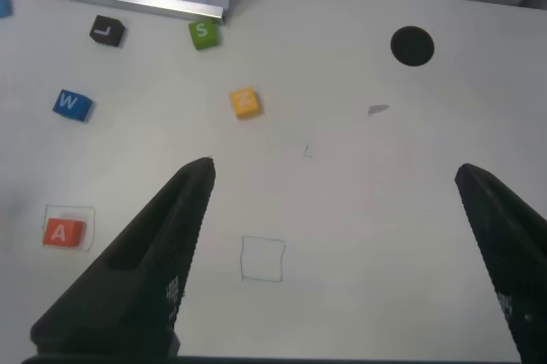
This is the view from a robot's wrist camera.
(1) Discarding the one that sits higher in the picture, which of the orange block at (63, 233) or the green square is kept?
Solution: The orange block.
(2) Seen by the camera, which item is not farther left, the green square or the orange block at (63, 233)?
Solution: The green square.
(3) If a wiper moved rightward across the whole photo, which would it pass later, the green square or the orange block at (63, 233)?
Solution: The green square.
